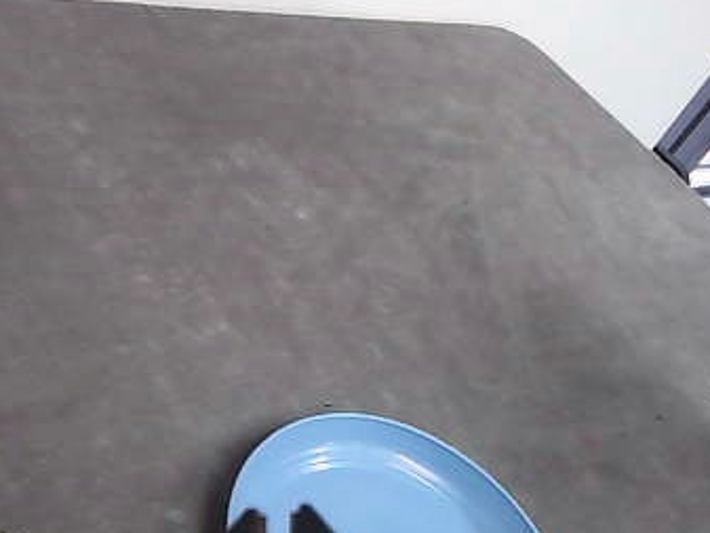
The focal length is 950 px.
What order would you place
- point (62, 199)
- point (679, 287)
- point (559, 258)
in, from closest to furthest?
point (62, 199)
point (559, 258)
point (679, 287)

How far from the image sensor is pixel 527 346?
2.446 feet

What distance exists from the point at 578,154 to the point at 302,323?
1.679 ft

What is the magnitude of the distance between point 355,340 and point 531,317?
0.611ft

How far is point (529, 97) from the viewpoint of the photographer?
1106mm

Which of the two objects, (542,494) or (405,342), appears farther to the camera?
(405,342)

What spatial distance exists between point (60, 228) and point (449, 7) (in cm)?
69.0

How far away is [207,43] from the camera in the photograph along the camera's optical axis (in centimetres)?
87.0

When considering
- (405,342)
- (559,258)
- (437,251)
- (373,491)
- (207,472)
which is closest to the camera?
(207,472)

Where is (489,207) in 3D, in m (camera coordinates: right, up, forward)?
(0.121, 0.053, 0.881)

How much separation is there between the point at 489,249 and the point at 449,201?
2.39 inches

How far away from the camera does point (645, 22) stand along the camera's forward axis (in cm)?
144.8

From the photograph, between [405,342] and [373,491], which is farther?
[405,342]

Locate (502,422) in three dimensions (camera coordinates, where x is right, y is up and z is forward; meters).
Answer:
(0.101, -0.108, 0.664)

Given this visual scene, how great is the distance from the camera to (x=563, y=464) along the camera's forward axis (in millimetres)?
660

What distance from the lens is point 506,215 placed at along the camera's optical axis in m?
0.882

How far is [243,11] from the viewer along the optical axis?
0.952 m

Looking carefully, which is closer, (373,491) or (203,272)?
(373,491)

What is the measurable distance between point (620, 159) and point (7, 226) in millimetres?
720

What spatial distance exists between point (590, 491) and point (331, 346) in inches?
7.84

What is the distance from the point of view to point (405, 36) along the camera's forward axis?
1.078 m

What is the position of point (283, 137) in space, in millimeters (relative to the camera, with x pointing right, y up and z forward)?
(-61, 108, 809)

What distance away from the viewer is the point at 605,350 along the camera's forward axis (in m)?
0.788
